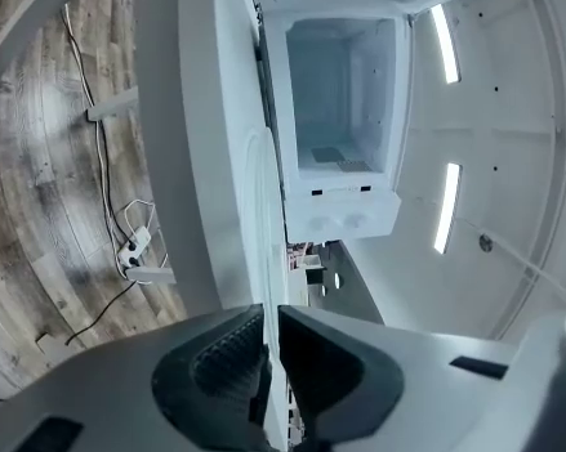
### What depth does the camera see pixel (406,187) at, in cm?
approximately 397.8 centimeters

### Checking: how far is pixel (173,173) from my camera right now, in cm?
approximately 9.4 centimeters

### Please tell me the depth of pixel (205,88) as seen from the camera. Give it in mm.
approximately 76 millimeters

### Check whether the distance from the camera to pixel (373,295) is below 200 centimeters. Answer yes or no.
no

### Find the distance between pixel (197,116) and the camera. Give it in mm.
approximately 80 millimeters

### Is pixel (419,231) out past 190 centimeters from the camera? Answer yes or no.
yes

